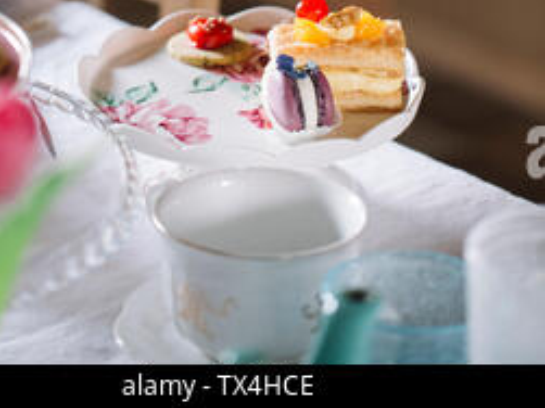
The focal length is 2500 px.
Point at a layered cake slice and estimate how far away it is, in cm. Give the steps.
Location: (350, 57)
Endpoints: (274, 27), (404, 81)
Size in the image = sqrt((404 - 274)**2 + (81 - 27)**2) = 141 px
Physical size ~ 7.9 cm
Distance = focal length * physical size / size in the image = 2500 * 7.9 / 141 = 140.1 cm
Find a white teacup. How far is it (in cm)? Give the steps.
Location: (255, 255)
Endpoints: (189, 339), (324, 172)
Size in the image = sqrt((324 - 189)**2 + (339 - 172)**2) = 215 px
Physical size ~ 10.6 cm
Distance = focal length * physical size / size in the image = 2500 * 10.6 / 215 = 123.3 cm
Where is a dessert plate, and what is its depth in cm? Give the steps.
Location: (218, 103)
Endpoints: (79, 77), (400, 133)
Size in the image = sqrt((400 - 79)**2 + (133 - 77)**2) = 326 px
Physical size ~ 18.4 cm
Distance = focal length * physical size / size in the image = 2500 * 18.4 / 326 = 141.1 cm
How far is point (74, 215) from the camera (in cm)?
138.1
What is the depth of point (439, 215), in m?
1.408
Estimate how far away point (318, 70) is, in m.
1.379
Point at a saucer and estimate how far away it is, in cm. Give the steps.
Location: (153, 328)
Endpoints: (131, 294), (176, 363)
Size in the image = sqrt((176 - 131)**2 + (363 - 294)**2) = 82 px
Physical size ~ 4.3 cm
Distance = focal length * physical size / size in the image = 2500 * 4.3 / 82 = 131.1 cm
